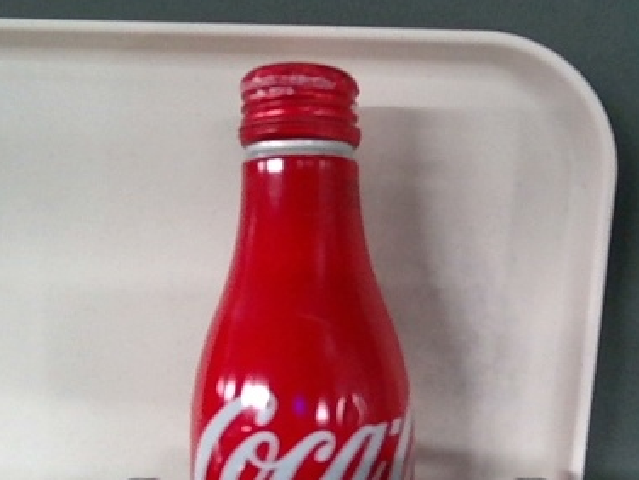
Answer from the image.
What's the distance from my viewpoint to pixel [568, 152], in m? 0.176 m
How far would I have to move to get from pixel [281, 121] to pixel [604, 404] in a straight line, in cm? 11.3 cm
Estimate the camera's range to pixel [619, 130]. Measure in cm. 17.4 cm
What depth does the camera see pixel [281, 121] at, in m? 0.152 m
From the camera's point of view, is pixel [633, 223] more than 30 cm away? no
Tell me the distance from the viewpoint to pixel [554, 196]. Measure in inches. 6.9 in
